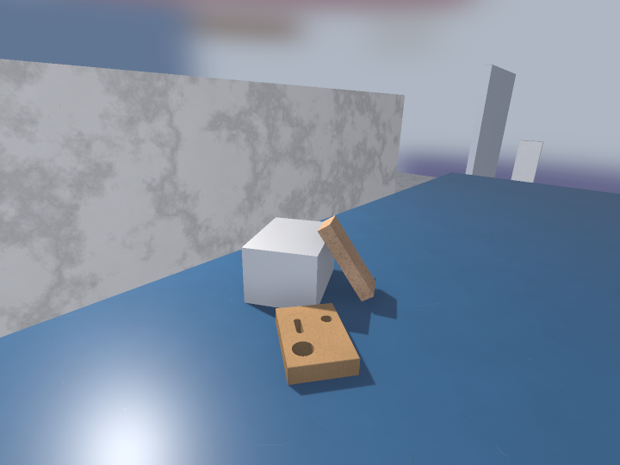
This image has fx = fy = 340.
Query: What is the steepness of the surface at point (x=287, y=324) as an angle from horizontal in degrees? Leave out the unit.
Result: 0
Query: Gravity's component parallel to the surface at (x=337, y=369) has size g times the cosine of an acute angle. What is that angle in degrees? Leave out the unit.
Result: 0
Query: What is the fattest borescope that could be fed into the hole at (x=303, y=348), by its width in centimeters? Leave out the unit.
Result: 2
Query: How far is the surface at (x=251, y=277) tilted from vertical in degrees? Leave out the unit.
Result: 0
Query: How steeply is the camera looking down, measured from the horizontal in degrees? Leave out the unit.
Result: 20
